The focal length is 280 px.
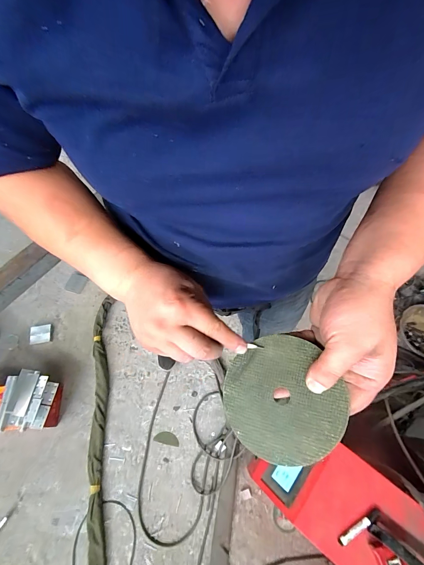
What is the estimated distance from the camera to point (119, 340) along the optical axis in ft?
4.295

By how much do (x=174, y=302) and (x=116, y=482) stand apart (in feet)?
3.811

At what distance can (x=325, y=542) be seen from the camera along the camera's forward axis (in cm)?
73.4

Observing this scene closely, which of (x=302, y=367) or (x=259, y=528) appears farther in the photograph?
(x=259, y=528)

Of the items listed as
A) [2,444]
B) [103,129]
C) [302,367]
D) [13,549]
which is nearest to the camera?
[103,129]

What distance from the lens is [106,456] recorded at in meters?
1.113

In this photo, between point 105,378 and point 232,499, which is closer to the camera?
point 232,499

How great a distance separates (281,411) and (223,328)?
3.74 inches

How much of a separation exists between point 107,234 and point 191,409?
3.508 ft

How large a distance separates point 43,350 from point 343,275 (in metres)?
1.412

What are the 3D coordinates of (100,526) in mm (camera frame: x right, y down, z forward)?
(-394, 864, 995)

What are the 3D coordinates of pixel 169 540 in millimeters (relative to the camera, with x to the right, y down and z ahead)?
(-153, 933, 1016)

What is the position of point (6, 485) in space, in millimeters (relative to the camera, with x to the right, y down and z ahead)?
(-786, 776, 1073)

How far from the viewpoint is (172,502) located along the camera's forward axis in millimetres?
1061

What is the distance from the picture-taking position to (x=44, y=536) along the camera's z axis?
1004 mm

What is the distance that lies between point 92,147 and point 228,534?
51.53 inches

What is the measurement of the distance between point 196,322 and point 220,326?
23 millimetres

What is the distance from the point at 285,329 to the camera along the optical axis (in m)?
0.752

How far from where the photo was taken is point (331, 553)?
2.375 feet

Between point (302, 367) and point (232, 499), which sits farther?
point (232, 499)

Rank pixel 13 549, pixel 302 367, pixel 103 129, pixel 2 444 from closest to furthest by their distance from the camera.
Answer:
pixel 103 129
pixel 302 367
pixel 13 549
pixel 2 444

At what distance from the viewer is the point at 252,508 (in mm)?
1060

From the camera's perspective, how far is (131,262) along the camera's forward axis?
304mm
